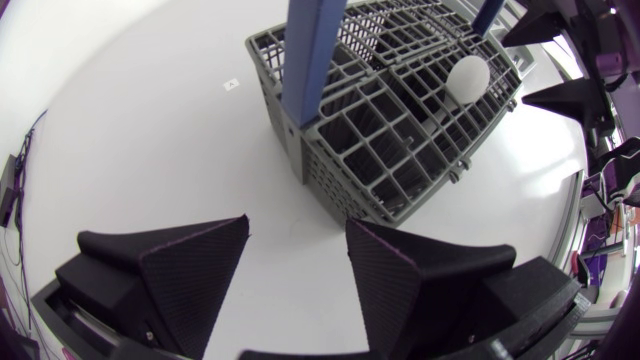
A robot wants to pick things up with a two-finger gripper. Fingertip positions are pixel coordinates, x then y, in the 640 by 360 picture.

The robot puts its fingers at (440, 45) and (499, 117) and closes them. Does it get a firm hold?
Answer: Yes

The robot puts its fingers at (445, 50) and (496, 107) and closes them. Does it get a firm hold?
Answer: Yes

